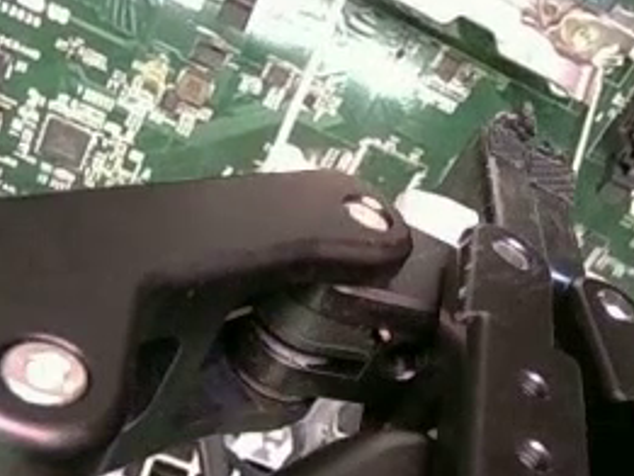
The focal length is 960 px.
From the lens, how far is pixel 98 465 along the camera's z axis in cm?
7.4

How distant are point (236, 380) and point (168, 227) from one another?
0.023m

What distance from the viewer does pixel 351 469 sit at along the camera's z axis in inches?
3.21

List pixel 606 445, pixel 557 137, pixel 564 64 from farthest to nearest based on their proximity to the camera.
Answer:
pixel 557 137
pixel 564 64
pixel 606 445

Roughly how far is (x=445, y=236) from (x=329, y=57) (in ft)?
0.322

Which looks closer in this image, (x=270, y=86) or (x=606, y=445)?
(x=606, y=445)

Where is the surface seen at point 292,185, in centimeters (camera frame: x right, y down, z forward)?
(-0.3, -0.6, 11.3)

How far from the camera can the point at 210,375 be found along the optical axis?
0.110m

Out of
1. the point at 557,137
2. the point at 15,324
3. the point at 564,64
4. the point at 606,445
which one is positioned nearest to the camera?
the point at 15,324

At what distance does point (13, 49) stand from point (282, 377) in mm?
155

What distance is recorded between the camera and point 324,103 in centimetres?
23.5

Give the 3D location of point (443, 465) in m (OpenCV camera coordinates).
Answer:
(0.011, 0.019, 0.081)

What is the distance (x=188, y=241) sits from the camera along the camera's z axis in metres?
0.095

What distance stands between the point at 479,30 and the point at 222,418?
0.454 feet

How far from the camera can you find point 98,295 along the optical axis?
0.271ft

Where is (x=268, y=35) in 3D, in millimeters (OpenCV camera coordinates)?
(-11, -47, 227)

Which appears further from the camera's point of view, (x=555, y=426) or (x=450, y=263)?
(x=450, y=263)

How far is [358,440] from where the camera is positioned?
0.087m

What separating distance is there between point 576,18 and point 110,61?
11.0 cm

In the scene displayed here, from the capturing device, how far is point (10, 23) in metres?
0.233

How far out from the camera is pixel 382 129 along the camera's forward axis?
23.6cm

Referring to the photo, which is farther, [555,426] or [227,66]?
[227,66]

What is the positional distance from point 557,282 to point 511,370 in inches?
1.48
